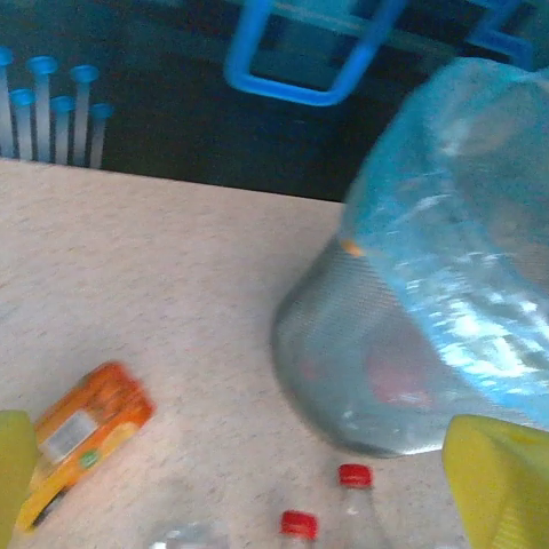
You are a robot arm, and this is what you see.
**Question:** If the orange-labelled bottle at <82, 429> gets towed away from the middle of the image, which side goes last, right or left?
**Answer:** right

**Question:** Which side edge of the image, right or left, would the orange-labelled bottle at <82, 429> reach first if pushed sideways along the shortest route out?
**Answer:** left

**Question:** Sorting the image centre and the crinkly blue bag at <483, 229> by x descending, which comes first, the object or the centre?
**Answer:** the object

